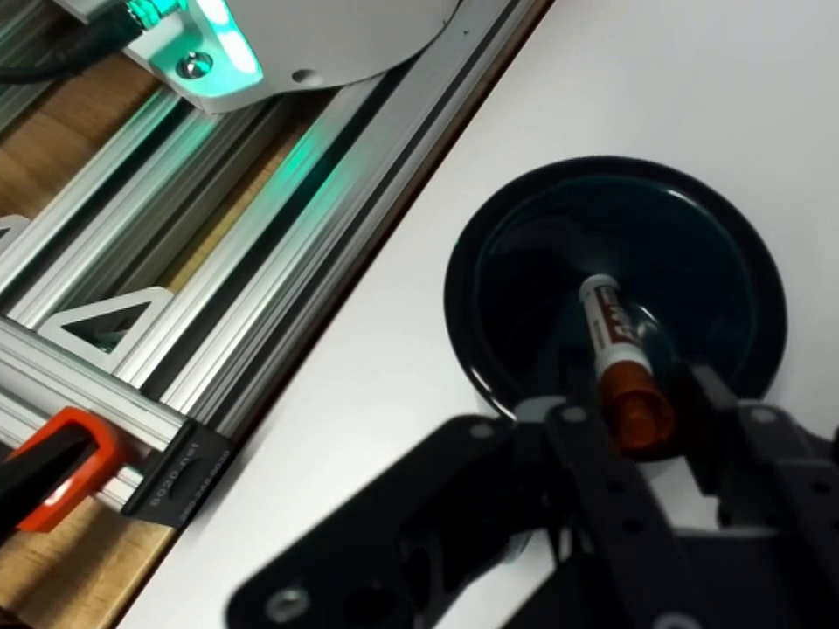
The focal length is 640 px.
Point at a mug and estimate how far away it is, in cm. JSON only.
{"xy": [466, 288], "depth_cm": 19.7}
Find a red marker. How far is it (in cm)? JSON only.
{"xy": [620, 335], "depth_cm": 20.1}
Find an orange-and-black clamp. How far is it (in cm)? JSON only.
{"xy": [73, 472], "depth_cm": 21.7}
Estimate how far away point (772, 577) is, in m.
0.09
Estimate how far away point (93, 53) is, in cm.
25.8
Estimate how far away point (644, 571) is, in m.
0.08
